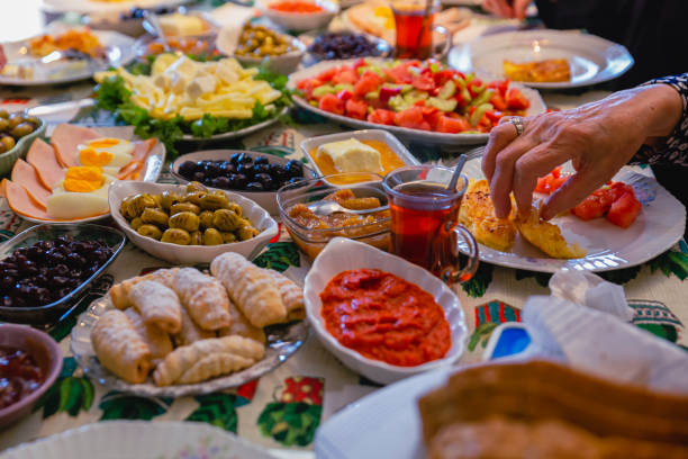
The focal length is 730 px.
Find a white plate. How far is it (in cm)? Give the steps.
Pixel: (397, 129)
Opposite edges: (293, 96), (543, 111)
Apparent size = sqrt((543 - 293)^2 + (111 - 96)^2) = 250 px
Physical size ≈ 26.8 cm
Depth = focal length * physical size / apparent size = 730 * 26.8 / 250 = 78.3 cm
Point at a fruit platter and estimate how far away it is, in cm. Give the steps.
Pixel: (412, 98)
Opposite edges: (288, 87), (542, 111)
Apparent size = sqrt((542 - 288)^2 + (111 - 87)^2) = 255 px
Physical size ≈ 29.4 cm
Depth = focal length * physical size / apparent size = 730 * 29.4 / 255 = 84.2 cm
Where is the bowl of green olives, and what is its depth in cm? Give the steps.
Pixel: (189, 221)
Opposite edges: (110, 207), (274, 234)
Apparent size = sqrt((274 - 110)^2 + (234 - 207)^2) = 166 px
Physical size ≈ 13.6 cm
Depth = focal length * physical size / apparent size = 730 * 13.6 / 166 = 59.8 cm
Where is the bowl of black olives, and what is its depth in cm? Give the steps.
Pixel: (242, 173)
Opposite edges: (171, 164), (316, 176)
Apparent size = sqrt((316 - 171)^2 + (176 - 164)^2) = 145 px
Physical size ≈ 13.5 cm
Depth = focal length * physical size / apparent size = 730 * 13.5 / 145 = 68.0 cm
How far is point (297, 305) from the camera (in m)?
0.51
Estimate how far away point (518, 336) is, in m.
0.50
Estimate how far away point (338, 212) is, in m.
0.61
